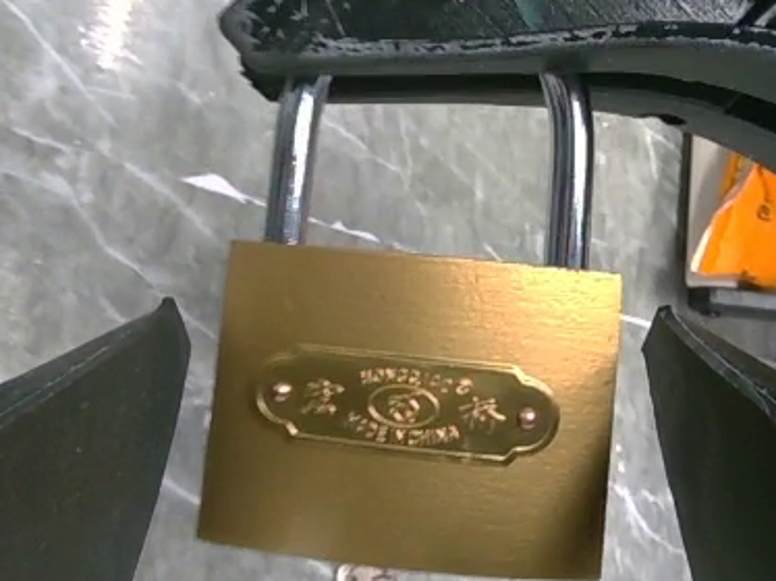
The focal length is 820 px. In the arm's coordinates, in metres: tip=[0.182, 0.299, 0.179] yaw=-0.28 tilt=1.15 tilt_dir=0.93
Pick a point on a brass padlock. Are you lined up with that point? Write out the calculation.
Brass padlock: pixel (413, 405)
Spot straight below the gripper: (411, 335)
Error right in the picture: about -0.010 m
Error up in the picture: about -0.012 m
Picture right, in the arm's axes = (cos(yaw), sin(yaw)) = (cos(-0.28), sin(-0.28)) = (0.961, -0.276)
Picture up, in the arm's axes = (-sin(yaw), cos(yaw)) = (0.276, 0.961)
Move = error right * picture right + error up * picture up = -0.010 * (0.961, -0.276) + (-0.012) * (0.276, 0.961) = (-0.013, -0.009) m
Target = tip + move = (0.182, 0.299) + (-0.013, -0.009) = (0.169, 0.290) m
Distance to move = sqrt((-0.013)^2 + (-0.009)^2) = 0.016 m
Lined up (within 0.02 m)? 0.016 < 0.02, so yes
